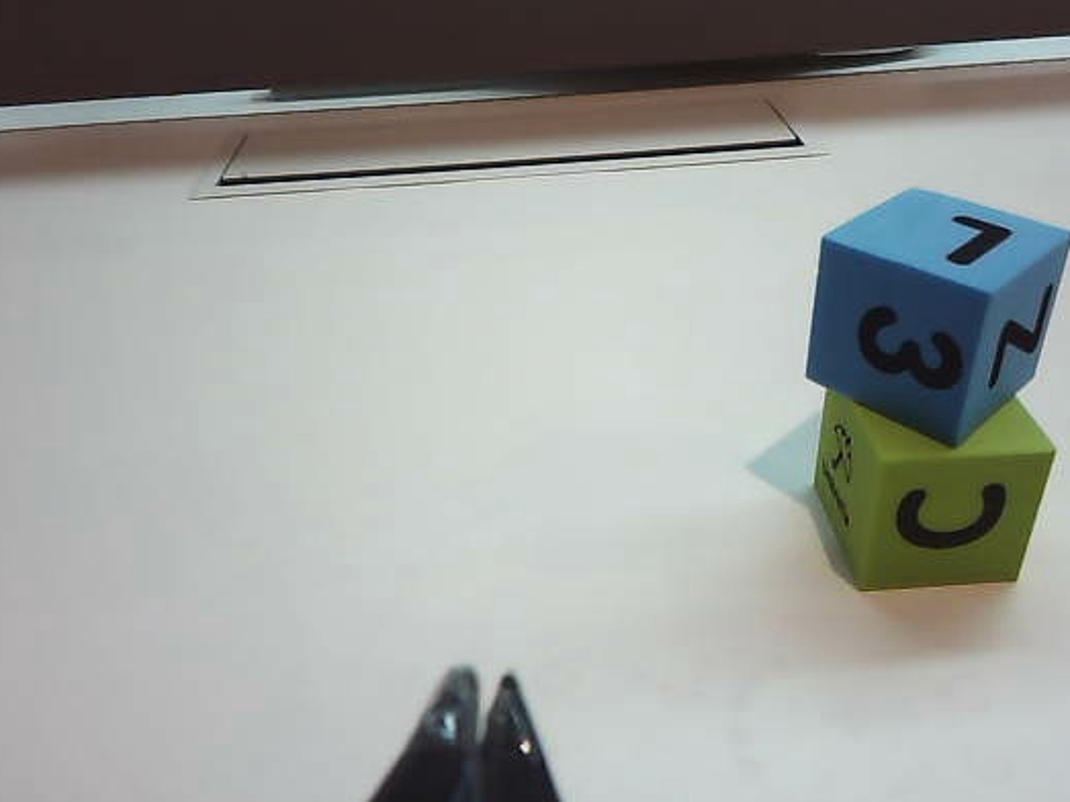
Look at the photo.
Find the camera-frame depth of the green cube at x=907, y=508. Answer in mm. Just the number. 269
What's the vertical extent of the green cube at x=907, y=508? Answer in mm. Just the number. 52
